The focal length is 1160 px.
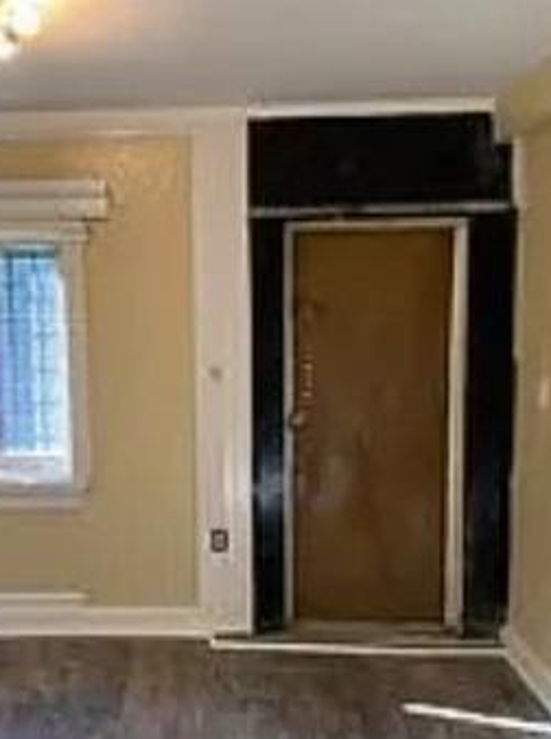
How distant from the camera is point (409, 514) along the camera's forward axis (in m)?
5.13

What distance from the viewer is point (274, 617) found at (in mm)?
4961

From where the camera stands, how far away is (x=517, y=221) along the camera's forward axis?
469 cm

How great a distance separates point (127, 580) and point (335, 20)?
2713 millimetres

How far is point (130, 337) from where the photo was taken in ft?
15.7

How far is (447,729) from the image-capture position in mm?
3985

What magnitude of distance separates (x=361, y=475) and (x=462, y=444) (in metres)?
0.50

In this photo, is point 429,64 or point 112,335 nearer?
point 429,64

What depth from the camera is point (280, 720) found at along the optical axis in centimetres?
404

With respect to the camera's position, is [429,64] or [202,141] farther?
[202,141]

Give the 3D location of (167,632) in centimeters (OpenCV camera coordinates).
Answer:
(-47, 112, 490)

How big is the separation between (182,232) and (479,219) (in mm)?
1188

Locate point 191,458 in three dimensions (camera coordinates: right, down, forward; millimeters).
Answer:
(-360, 373, 4863)

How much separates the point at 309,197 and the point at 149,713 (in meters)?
2.10

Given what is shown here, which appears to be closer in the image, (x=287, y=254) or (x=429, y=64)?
(x=429, y=64)

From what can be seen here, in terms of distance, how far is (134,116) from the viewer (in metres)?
4.63

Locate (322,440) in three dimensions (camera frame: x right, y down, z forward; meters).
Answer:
(0.20, 0.31, 5.11)

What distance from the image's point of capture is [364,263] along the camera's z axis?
198 inches

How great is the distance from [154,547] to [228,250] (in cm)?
130

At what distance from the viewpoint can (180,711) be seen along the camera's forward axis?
4.10 m

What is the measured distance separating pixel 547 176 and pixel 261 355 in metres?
1.32
